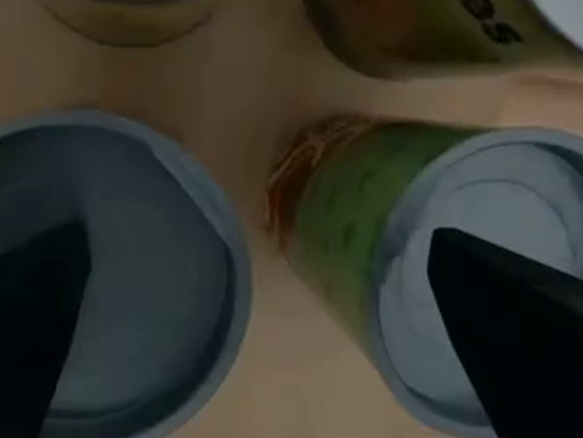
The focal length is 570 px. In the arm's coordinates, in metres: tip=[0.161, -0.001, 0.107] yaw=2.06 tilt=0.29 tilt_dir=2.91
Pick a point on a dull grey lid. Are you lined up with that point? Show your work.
Dull grey lid: at (527, 188)
Where the gripper would land: (255, 245)
Gap right in the image ≈ 0.057 m
Gap up in the image ≈ 0.012 m
Image right, in the arm's axes = (cos(yaw), sin(yaw)) = (cos(2.06), sin(2.06)) = (-0.470, 0.883)
Image up, in the arm's axes = (-sin(yaw), cos(yaw)) = (-0.883, -0.470)
Move = gap right · image right + gap up · image up = 0.057 · (-0.470, 0.883) + 0.012 · (-0.883, -0.470) = (-0.037, 0.045) m
New position = tip + move = (0.161, -0.001) + (-0.037, 0.045) = (0.124, 0.044) m
Length of the move = √((-0.037)² + 0.045²) = 0.058 m
Lined up (within 0.02 m)? 0.058 ≥ 0.02, so no
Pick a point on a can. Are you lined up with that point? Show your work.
Can: at (379, 181)
Where the gripper would land: (255, 245)
Gap right in the image ≈ 0.026 m
Gap up in the image ≈ 0.013 m
Image right, in the arm's axes = (cos(yaw), sin(yaw)) = (cos(2.06), sin(2.06)) = (-0.470, 0.883)
Image up, in the arm's axes = (-sin(yaw), cos(yaw)) = (-0.883, -0.470)
Move = gap right · image right + gap up · image up = 0.026 · (-0.470, 0.883) + 0.013 · (-0.883, -0.470) = (-0.024, 0.017) m
New position = tip + move = (0.161, -0.001) + (-0.024, 0.017) = (0.137, 0.016) m
Length of the move = √((-0.024)² + 0.017²) = 0.029 m
Lined up (within 0.02 m)? 0.029 ≥ 0.02, so no
